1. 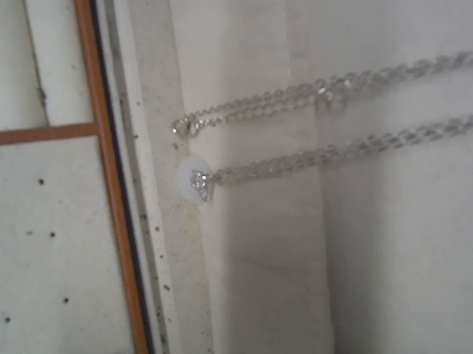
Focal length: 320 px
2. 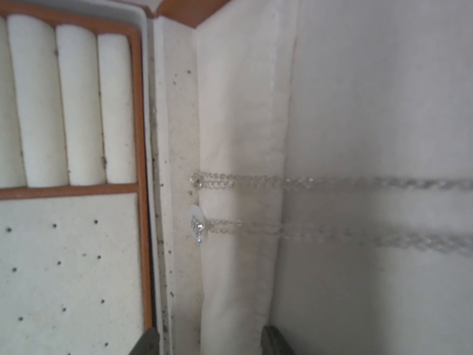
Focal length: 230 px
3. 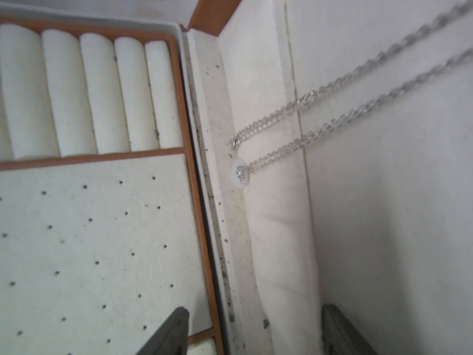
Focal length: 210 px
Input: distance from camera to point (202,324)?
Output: 4.3 in.
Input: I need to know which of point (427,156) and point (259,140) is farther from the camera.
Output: Point (259,140).
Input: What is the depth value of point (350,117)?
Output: 3.0 in.
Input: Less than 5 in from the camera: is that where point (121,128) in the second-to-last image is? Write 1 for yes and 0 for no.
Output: 1
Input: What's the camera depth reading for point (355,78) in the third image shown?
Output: 3.0 in.
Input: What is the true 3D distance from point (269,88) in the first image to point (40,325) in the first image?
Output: 3.8 in.
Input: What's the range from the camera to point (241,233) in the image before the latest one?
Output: 3.9 in.
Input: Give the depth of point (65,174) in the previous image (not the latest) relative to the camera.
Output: 3.6 in.
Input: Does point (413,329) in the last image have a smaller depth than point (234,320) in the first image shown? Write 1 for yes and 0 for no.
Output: 1
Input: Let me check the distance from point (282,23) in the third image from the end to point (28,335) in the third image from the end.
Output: 4.5 in.
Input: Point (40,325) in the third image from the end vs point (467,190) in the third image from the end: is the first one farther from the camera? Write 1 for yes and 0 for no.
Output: 1
